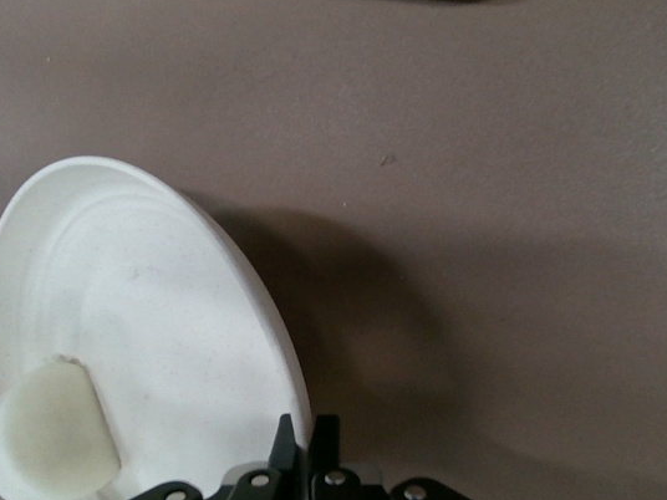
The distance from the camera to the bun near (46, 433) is 204 mm.
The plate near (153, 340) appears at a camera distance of 198 mm.
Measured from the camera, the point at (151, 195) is 185 mm away.
